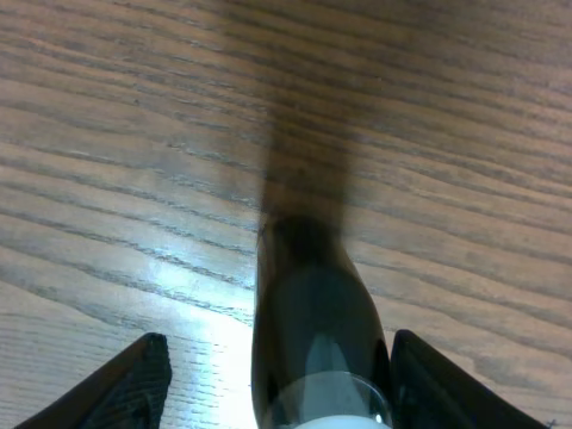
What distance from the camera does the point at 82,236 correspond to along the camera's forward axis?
0.149 metres

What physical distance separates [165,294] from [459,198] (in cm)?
12.4

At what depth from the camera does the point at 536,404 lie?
0.603 ft

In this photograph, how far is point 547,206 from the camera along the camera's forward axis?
0.512 ft

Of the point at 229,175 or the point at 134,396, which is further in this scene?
the point at 229,175

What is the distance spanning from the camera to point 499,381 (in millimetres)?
179

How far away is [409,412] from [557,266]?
119 millimetres

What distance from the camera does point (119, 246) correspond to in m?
0.151

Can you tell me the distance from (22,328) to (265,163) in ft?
0.411

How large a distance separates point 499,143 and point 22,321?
20.5cm

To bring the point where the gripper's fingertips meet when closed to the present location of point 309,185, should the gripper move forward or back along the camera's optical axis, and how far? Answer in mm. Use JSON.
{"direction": "forward", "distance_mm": 53}

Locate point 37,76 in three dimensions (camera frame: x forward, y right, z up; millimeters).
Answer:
(132, -88, 49)

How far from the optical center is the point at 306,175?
14.7cm

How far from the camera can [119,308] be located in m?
0.159

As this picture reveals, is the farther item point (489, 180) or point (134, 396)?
point (489, 180)

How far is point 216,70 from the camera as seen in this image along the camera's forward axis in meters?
0.135

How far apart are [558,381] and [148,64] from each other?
0.724ft

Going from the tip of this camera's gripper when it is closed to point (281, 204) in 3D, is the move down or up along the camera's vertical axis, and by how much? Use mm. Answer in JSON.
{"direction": "up", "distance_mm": 38}

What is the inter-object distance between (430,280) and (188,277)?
0.100 metres

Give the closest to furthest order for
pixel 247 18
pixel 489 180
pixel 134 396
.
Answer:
pixel 134 396, pixel 247 18, pixel 489 180

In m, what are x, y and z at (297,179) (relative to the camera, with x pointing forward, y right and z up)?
(0.148, 0.004, 0.013)

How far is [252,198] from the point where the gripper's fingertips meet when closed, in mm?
67

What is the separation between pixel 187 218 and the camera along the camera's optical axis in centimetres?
14.9

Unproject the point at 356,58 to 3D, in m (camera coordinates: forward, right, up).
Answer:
(0.137, 0.025, 0.055)

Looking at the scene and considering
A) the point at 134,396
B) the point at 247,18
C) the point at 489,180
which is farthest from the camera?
the point at 489,180

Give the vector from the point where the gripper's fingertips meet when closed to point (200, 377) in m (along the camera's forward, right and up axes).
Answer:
(0.075, -0.033, -0.039)
